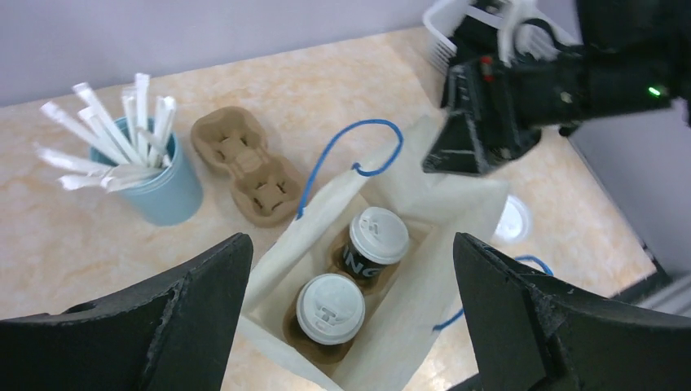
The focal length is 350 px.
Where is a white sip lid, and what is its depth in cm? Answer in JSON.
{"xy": [329, 309], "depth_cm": 45.1}
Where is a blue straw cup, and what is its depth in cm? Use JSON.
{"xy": [166, 199], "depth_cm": 48.6}
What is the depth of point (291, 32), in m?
0.710
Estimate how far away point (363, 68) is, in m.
0.762
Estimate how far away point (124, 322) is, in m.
0.066
